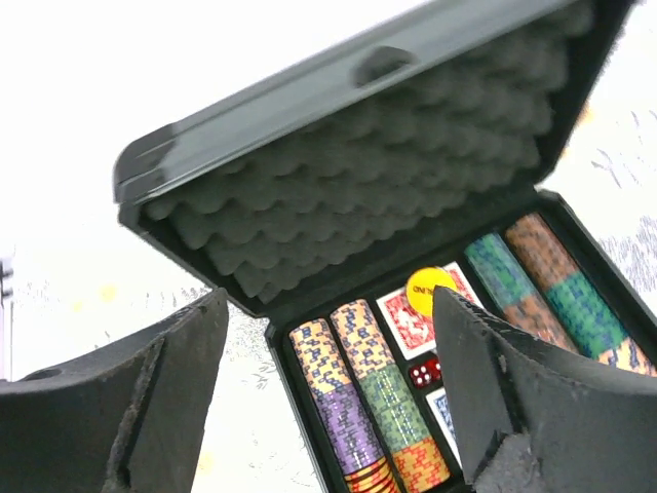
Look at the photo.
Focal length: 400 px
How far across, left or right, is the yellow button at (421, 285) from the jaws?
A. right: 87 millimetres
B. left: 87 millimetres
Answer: A
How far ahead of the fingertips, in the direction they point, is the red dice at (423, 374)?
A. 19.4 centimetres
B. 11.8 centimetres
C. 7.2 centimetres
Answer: C
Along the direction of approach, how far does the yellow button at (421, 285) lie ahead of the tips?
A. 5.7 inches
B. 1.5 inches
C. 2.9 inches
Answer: A
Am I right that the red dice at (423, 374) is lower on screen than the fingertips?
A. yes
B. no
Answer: A
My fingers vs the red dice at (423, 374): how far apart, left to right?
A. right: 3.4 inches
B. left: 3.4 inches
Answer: A
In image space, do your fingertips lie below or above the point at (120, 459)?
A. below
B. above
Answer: B
